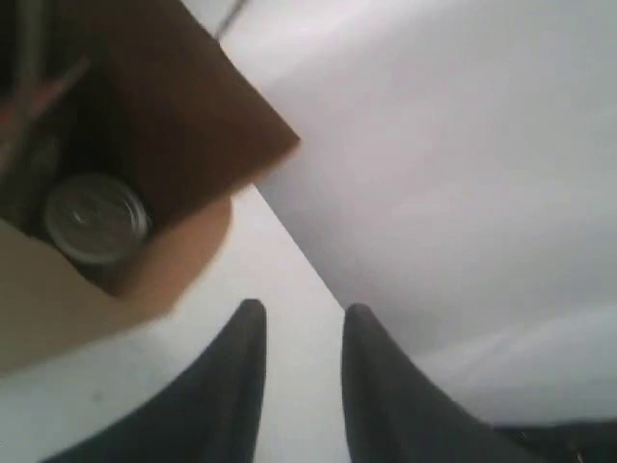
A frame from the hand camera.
Input: closer to camera: the point at column 322, row 222 or the point at column 561, row 21?
Output: the point at column 561, row 21
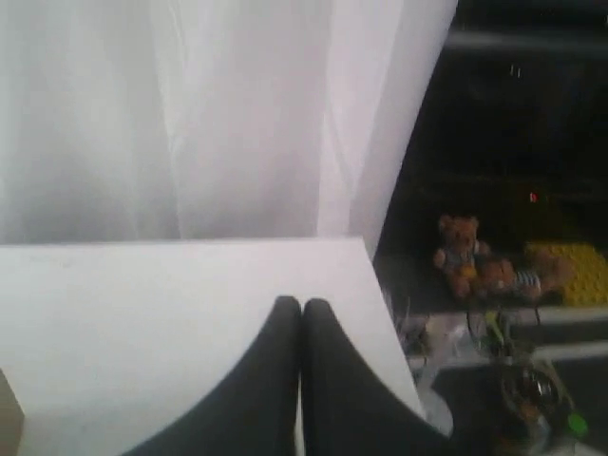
Input: closer to camera: the point at column 169, row 271 or the point at column 442, row 255?
Output: the point at column 169, row 271
